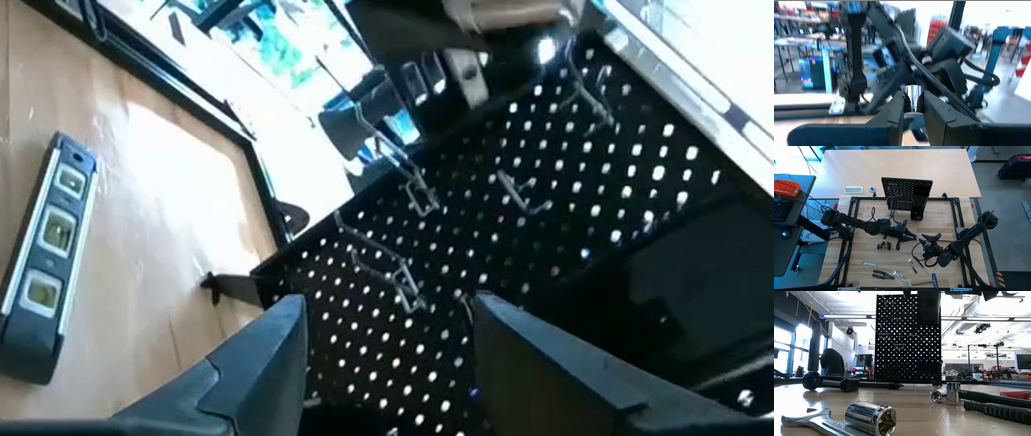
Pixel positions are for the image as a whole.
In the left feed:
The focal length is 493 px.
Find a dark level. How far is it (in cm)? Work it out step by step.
Position in the image: (41, 259)
Edge pixels: (15, 250), (77, 266)
Size in pixels = √((77 - 15)² + (266 - 250)²) = 64 px
Actual size ≈ 4.1 cm
Distance = focal length × actual size / size in pixels = 493 × 4.1 / 64 = 31.6 cm
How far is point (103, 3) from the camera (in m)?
0.607
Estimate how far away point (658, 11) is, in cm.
326.5
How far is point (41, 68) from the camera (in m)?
0.467
